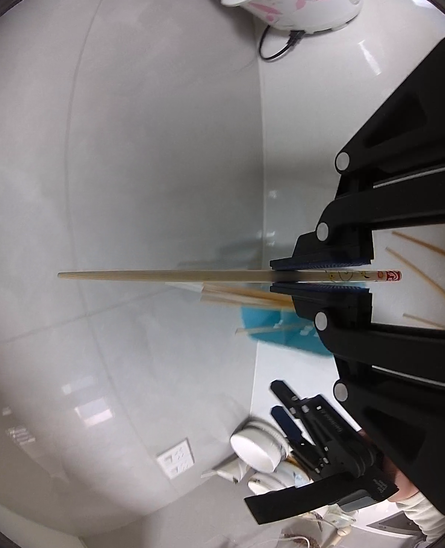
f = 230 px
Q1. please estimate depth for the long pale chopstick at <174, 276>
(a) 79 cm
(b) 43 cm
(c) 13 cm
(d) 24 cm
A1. (c) 13 cm

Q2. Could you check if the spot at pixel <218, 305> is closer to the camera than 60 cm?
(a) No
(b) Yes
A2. (b) Yes

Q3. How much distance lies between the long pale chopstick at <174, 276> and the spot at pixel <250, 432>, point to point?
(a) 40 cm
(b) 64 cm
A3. (b) 64 cm

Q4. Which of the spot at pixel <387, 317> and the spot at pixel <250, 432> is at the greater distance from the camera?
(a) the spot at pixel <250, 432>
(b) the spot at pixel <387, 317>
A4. (a) the spot at pixel <250, 432>

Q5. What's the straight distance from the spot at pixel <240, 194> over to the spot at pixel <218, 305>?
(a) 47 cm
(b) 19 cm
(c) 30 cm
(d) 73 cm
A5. (b) 19 cm

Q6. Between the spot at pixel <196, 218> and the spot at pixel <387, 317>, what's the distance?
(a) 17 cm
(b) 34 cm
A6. (b) 34 cm

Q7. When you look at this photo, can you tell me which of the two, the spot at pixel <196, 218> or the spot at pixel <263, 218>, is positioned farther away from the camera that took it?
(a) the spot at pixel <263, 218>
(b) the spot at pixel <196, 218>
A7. (a) the spot at pixel <263, 218>

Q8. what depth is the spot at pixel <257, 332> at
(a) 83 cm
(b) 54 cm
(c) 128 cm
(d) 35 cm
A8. (d) 35 cm

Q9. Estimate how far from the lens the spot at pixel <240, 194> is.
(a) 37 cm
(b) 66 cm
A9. (a) 37 cm

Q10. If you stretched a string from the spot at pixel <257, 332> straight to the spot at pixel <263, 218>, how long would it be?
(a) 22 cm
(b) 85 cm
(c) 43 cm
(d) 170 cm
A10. (a) 22 cm

